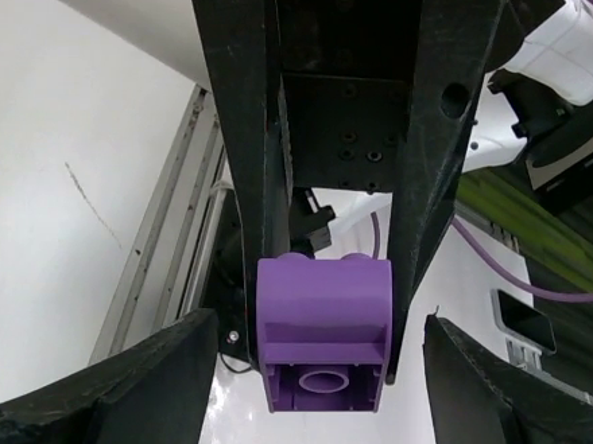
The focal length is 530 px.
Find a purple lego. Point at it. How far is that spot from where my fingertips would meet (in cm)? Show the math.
Where the fingertips would meet: pixel (316, 325), depth ≈ 14.9 cm
Purple lego: pixel (325, 311), depth ≈ 12.6 cm
Ahead = object depth - fingertip depth = 12.6 - 14.9 = -2.3 cm
Right of the fingertips ≈ 0.3 cm
Down from the fingertips ≈ -0.6 cm
Distance = sqrt(ahead^2 + right^2 + down^2) = sqrt((-2.3)^2 + 0.3^2 + (-0.6)^2) = 2.4 cm
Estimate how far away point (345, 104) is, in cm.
17.2
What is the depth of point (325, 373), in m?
0.148
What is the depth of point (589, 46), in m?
0.353
